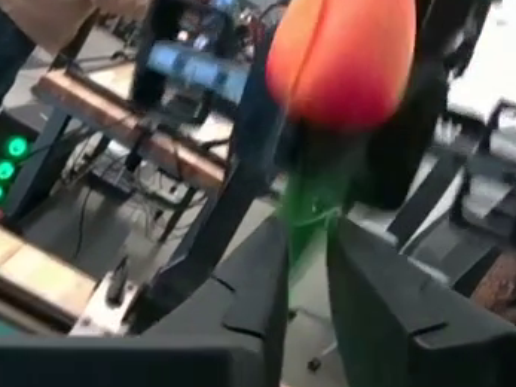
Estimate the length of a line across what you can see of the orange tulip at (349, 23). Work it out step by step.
Actual size ≈ 3.2 cm
Edge pixels: (287, 8), (414, 39)
Size in the image = √((414 − 287)² + (39 − 8)²) = 131 px
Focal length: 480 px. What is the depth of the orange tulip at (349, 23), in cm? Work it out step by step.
Distance from the camera = focal length × actual size / size in the image = 480 × 3.2 / 131 = 11.7 cm
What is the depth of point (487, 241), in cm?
18.6
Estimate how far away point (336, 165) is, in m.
0.129
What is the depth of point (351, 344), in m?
0.082
